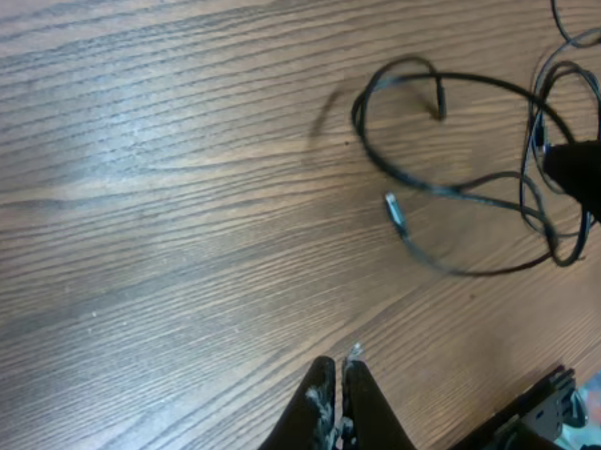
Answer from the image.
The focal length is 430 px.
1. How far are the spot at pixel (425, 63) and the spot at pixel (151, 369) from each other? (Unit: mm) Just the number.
344
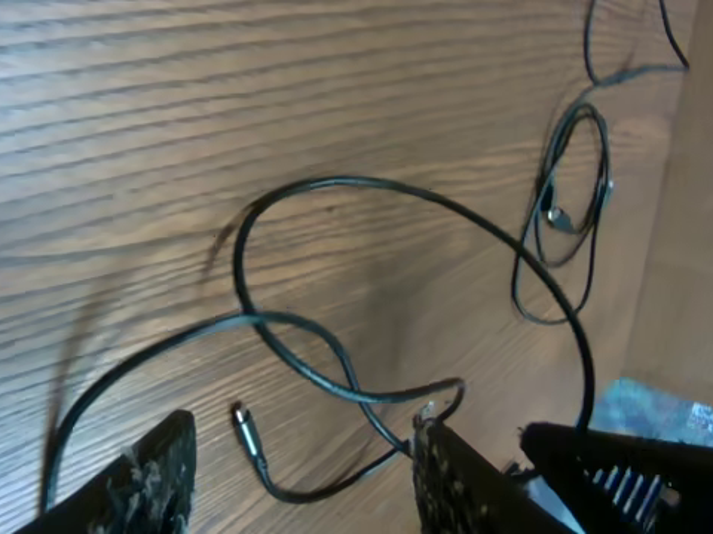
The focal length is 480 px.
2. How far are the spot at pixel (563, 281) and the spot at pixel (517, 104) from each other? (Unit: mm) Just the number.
239
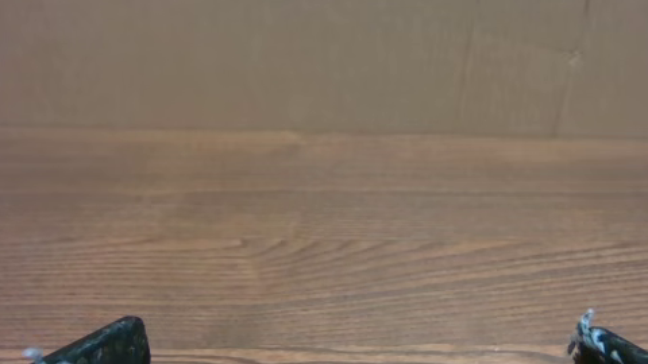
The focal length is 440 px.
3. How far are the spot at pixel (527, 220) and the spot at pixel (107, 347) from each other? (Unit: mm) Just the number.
420
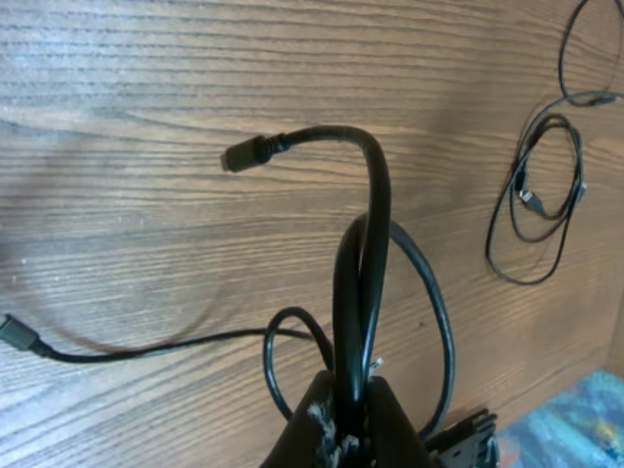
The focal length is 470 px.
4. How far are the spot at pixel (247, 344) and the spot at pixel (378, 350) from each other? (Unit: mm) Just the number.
150
